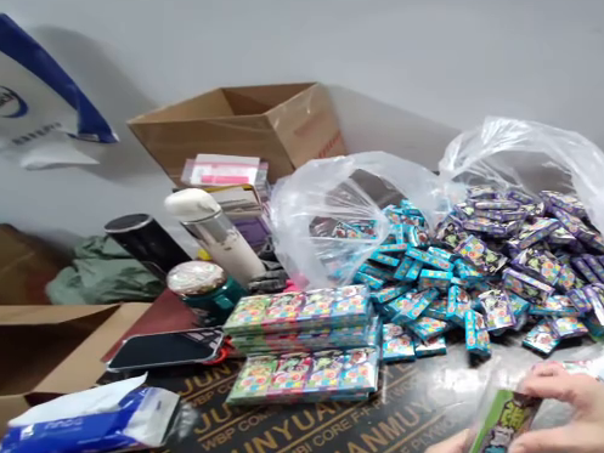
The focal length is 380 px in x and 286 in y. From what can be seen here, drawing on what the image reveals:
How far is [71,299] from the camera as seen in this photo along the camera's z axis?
5.315ft

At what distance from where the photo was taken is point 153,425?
1.775ft

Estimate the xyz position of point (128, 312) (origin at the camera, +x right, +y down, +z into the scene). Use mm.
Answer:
(-403, 296, 1152)

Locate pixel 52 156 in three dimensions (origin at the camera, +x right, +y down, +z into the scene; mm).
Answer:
(-665, -246, 1551)

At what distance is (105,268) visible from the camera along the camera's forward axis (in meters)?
1.595

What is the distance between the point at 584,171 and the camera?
1.735ft

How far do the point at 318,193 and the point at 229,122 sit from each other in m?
0.281

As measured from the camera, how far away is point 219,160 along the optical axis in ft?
2.986

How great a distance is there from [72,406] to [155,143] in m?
0.618

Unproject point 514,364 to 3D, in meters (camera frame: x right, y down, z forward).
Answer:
(0.285, 0.256, 0.451)

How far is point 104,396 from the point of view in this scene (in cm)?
55.2

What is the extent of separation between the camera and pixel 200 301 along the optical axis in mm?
684

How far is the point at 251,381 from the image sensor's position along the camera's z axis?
0.543 meters

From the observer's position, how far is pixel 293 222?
0.635 metres
